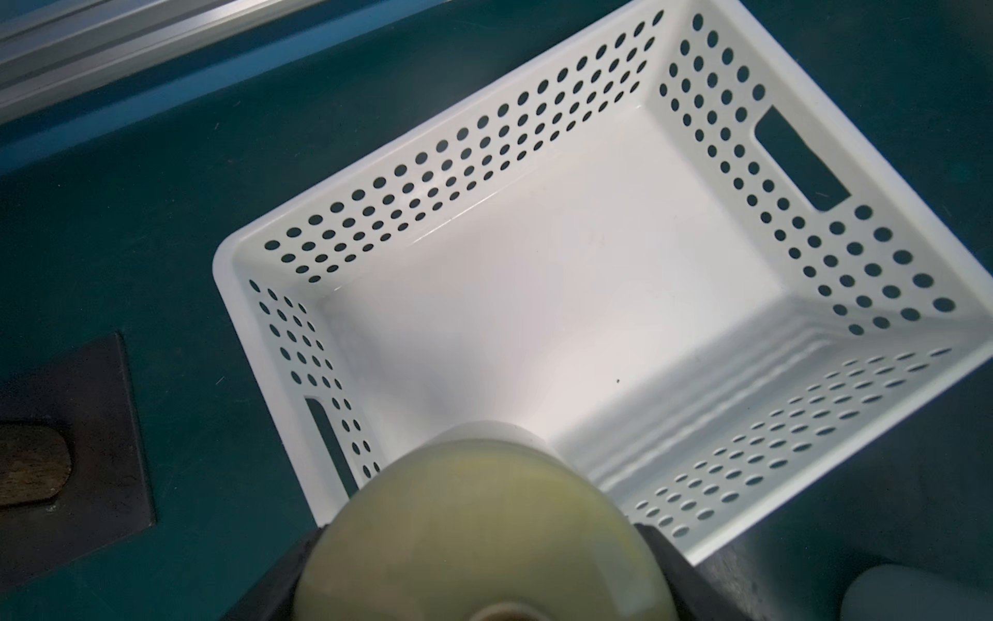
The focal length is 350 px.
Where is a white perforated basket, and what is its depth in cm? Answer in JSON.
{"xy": [574, 266], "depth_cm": 26.2}
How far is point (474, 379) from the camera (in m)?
0.25
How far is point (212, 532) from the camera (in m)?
0.24
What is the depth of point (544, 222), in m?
0.27
